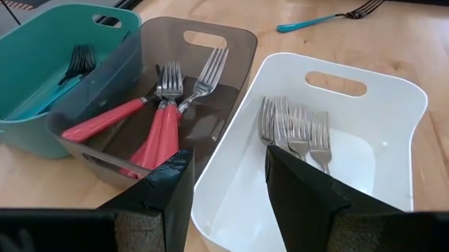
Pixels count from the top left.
[INFO] end effector line-up move for the thin blue plastic handle at [285, 28] (cm; positive means right and up): (12.6, 4.9)
[INFO] the white bin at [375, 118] offset left or right of the fingertips (cm; positive means right): 15.9
[INFO] fingertips to the thin blue plastic handle at [285, 28] along approach axis (cm): 36.2
[INFO] the white bin depth estimate (cm): 25.3
